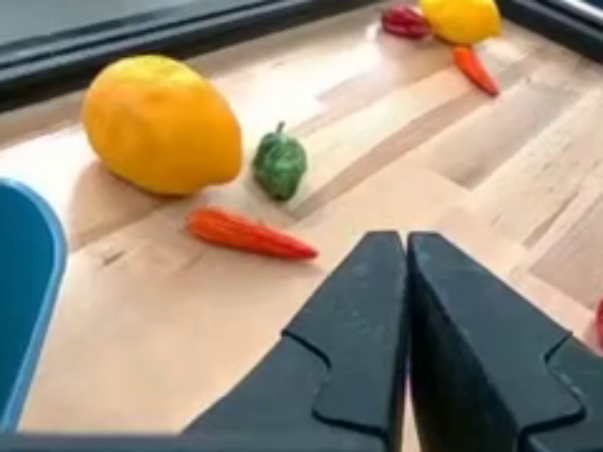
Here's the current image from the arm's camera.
| depth at the green pepper at 277,159 | 39.2 cm |
| the round yellow-orange lemon at 162,126 est. width | 6.9 cm |
| range the green pepper at 277,159 to the round yellow-orange lemon at 162,126 | 6.7 cm |
